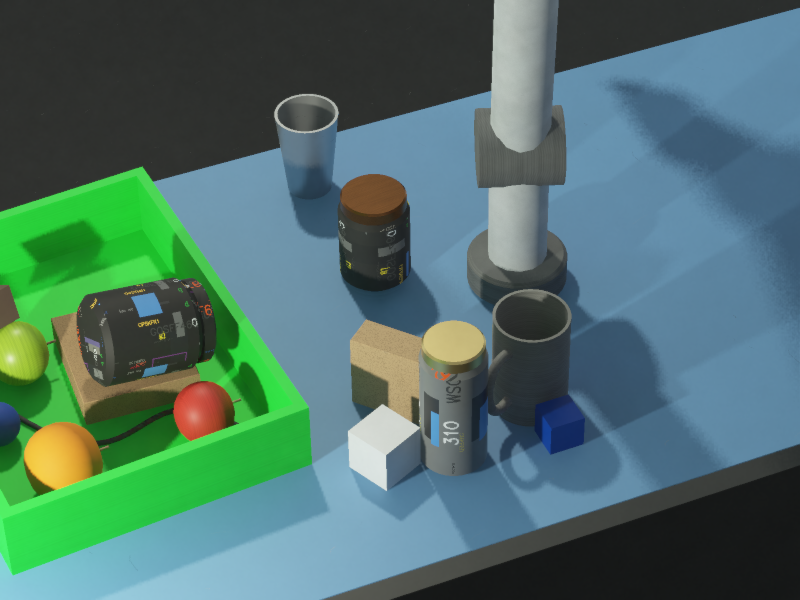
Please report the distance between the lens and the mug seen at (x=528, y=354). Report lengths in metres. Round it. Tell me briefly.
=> In this image, the depth of the mug seen at (x=528, y=354) is roughly 2.3 metres.
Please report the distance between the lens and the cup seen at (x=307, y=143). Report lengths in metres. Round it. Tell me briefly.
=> In this image, the depth of the cup seen at (x=307, y=143) is roughly 2.6 metres.
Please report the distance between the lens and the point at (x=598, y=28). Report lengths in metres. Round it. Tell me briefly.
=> In this image, the depth of the point at (x=598, y=28) is roughly 4.1 metres.
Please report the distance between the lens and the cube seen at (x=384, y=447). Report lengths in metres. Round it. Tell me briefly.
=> In this image, the depth of the cube seen at (x=384, y=447) is roughly 2.3 metres.
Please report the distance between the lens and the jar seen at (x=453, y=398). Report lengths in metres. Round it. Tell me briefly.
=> In this image, the depth of the jar seen at (x=453, y=398) is roughly 2.2 metres.
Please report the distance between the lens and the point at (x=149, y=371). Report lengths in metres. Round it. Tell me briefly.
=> In this image, the depth of the point at (x=149, y=371) is roughly 2.3 metres.
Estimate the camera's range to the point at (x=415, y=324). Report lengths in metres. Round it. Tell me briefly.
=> The range from the camera to the point at (x=415, y=324) is 2.5 metres.
